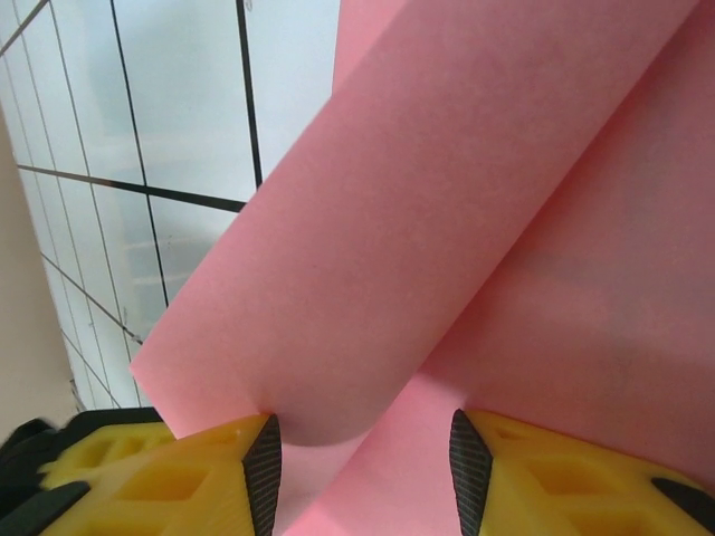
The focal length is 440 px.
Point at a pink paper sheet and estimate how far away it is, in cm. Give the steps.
Pixel: (341, 276)
Opposite edges: (310, 126), (493, 268)
Apparent size = √((493 − 310)² + (268 − 126)²) = 232 px
Physical size ≈ 3.9 cm
Depth = focal length × physical size ÷ apparent size = 440 × 3.9 ÷ 232 = 7.4 cm
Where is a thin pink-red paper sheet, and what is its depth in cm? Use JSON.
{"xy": [470, 127], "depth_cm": 6.3}
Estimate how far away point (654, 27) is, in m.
0.053
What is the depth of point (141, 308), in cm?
25.9
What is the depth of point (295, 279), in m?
0.083
